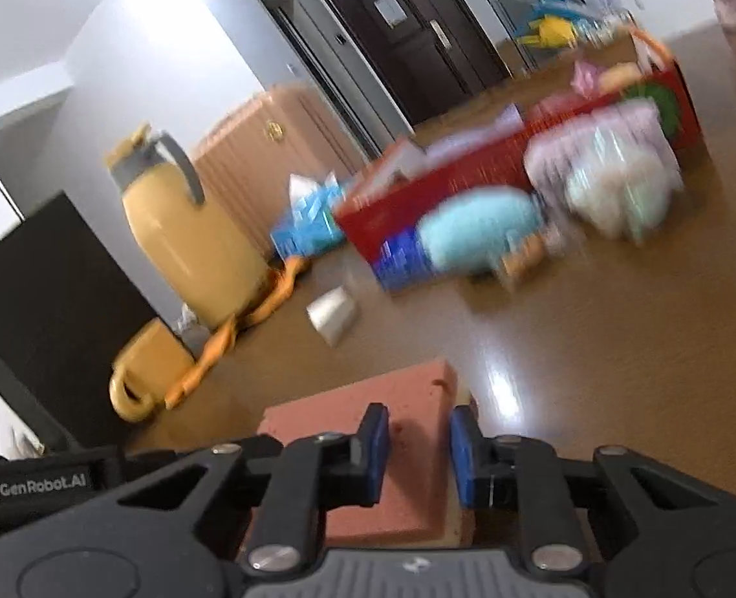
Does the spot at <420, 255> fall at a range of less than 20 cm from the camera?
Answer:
no
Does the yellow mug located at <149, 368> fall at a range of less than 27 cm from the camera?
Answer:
no
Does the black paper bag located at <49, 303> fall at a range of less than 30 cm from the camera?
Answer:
no
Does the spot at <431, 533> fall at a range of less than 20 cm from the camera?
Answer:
yes
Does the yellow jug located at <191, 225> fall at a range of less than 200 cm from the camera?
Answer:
yes
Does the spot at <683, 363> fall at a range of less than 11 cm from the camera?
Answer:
no
